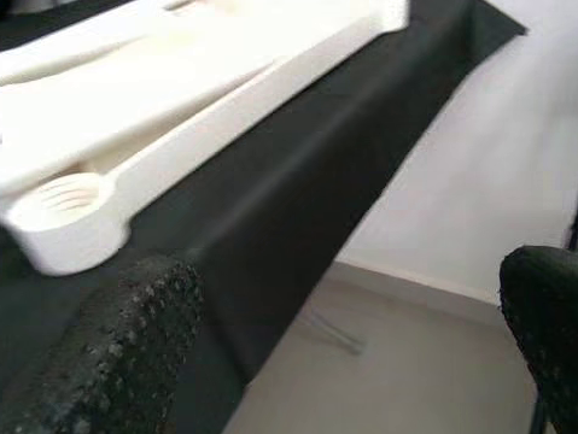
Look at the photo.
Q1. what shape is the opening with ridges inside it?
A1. round

Q2. Measured from the camera, is the point at (574, 380) farther than the point at (89, 31)?
A2. No.

Q3. The point at (205, 195) — depth (millimetres)? Roughly is fine. Tell me briefly.
A3. It's 325 mm away.

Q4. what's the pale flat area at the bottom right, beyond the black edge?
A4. that's the floor.

Q5. Are the camera and the point at (562, 327) more than 32 mm apart?
A5. Yes.

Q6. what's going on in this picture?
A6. a gripper with dark, textured fingers is near a white plastic part with a round threaded end, lying on a black-covered surface above a pale floor.

Q7. Need to know the nearer one: the round threaded socket at (60, 200) or the point at (285, 224). Tell me briefly.
A7. the round threaded socket at (60, 200)

